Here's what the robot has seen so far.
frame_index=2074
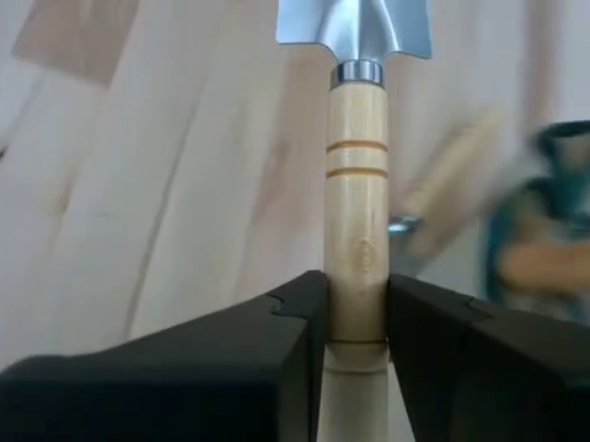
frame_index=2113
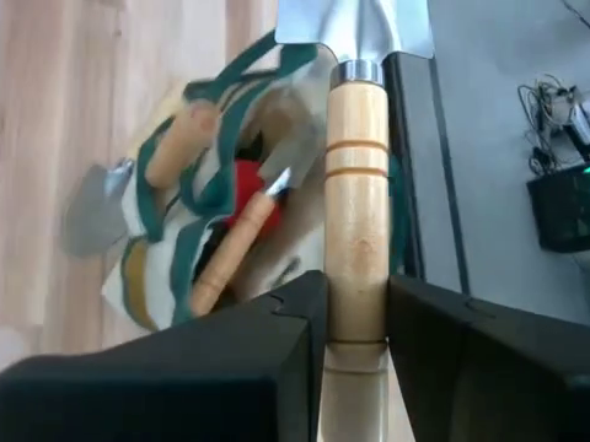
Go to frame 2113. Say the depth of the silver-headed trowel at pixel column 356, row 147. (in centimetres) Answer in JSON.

{"estimate_cm": 9.7}

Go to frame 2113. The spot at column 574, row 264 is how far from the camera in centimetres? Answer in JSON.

{"estimate_cm": 287.9}

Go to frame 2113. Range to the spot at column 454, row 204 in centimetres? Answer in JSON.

{"estimate_cm": 226.0}

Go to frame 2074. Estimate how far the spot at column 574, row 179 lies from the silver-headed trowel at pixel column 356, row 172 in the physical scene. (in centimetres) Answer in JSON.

{"estimate_cm": 11.4}

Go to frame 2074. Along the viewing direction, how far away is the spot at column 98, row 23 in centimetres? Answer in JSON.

{"estimate_cm": 22.0}

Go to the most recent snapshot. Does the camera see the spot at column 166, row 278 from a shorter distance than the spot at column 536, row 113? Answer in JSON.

{"estimate": true}

